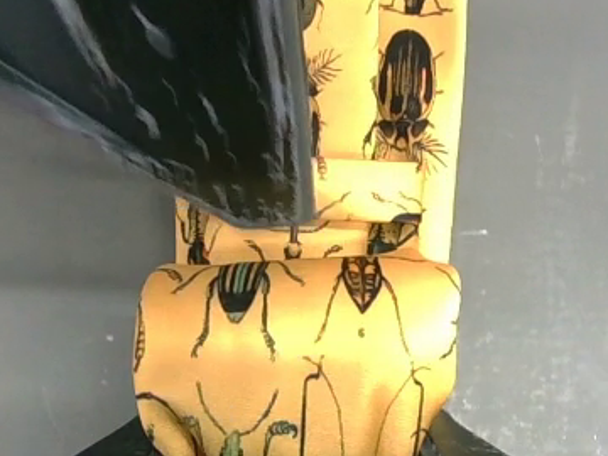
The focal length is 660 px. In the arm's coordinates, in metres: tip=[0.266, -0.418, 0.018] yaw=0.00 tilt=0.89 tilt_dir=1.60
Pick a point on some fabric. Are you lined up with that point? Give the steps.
Fabric: pixel (296, 347)
Going straight down, the gripper lands at: (296, 386)
Offset right in the picture ≈ 0.002 m
Offset up in the picture ≈ 0.011 m
Picture right, in the arm's axes = (cos(yaw), sin(yaw)) = (cos(0.00), sin(0.00)) = (1.000, 0.000)
Picture up, in the arm's axes = (-sin(yaw), cos(yaw)) = (0.000, 1.000)
Move = offset right × picture right + offset up × picture up = 0.002 × (1.000, 0.000) + 0.011 × (0.000, 1.000) = (0.002, 0.011) m
New position = tip + move = (0.266, -0.418) + (0.002, 0.011) = (0.268, -0.407) m
Distance to move = √(0.002² + 0.011²) = 0.011 m
Lined up (within 0.02 m)? 0.011 < 0.02, so yes
